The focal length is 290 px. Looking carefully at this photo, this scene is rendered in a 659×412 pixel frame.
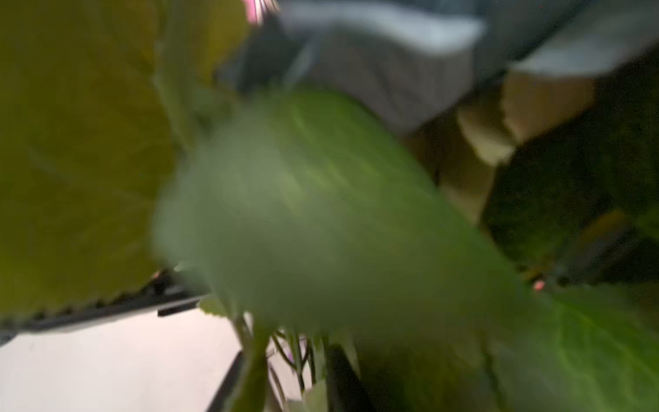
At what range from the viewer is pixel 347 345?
8.3cm

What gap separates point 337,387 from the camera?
7.7 centimetres

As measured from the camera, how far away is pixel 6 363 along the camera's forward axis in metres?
0.325

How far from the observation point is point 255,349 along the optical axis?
3.26 inches

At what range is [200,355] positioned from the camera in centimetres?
40.3

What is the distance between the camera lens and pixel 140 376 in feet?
1.151

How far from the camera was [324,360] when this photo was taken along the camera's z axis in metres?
0.100

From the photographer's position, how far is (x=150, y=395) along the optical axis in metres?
0.331

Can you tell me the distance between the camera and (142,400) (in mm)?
323
